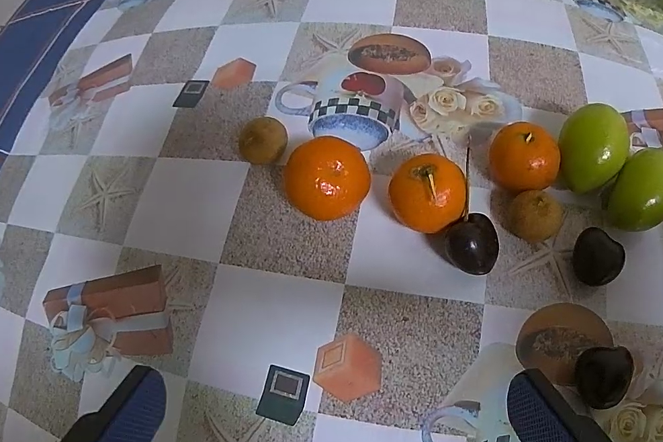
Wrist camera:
After a vertical flip of this frame, where would the dark cherry seen at <473, 237> appear: left or right?

Right.

If the wrist camera were rolled a full turn about its viewing axis before the shot, which side of the orange seen at <327, 173> would the dark cherry seen at <473, 237> appear on, left or right?

Right.

